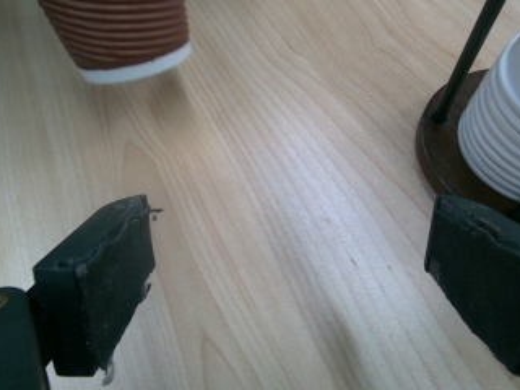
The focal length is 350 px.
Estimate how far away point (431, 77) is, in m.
0.224
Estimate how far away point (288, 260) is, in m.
0.178
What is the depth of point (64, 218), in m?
0.201
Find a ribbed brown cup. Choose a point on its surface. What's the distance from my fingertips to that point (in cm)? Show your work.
Where the fingertips would meet: at (288, 215), depth ~ 11.2 cm
Ribbed brown cup: at (116, 33), depth ~ 16.0 cm
Forward = object depth - fingertip depth = 16.0 - 11.2 = 4.8 cm
Right of the fingertips ~ -7.5 cm
Down from the fingertips ~ -8.0 cm
Distance = sqrt(forward**2 + right**2 + down**2) = sqrt(4.8**2 + (-7.5)**2 + (-8.0)**2) = 12.0 cm
